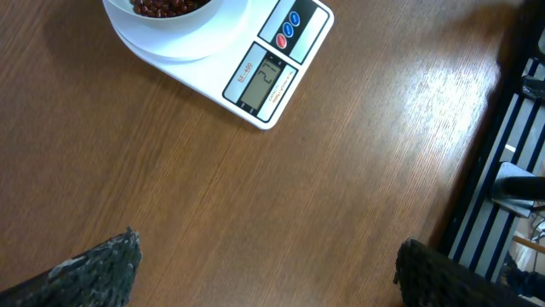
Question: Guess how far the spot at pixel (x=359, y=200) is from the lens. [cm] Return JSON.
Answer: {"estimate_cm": 30.6}

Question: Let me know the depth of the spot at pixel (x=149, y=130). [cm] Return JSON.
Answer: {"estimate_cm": 29.3}

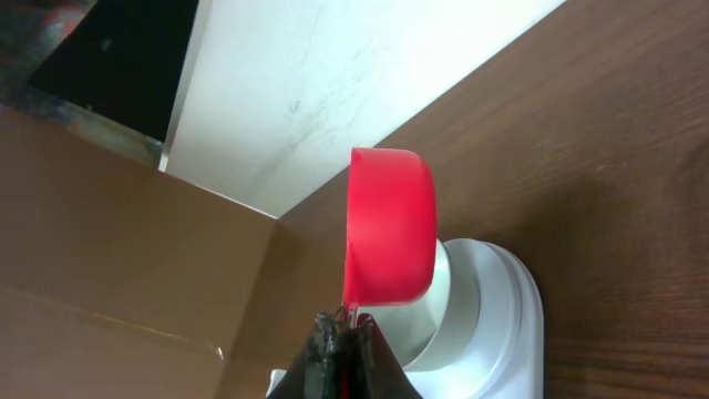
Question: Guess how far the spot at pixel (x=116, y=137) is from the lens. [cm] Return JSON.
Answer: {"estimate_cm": 104.8}

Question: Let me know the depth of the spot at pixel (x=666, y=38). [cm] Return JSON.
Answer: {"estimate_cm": 29.4}

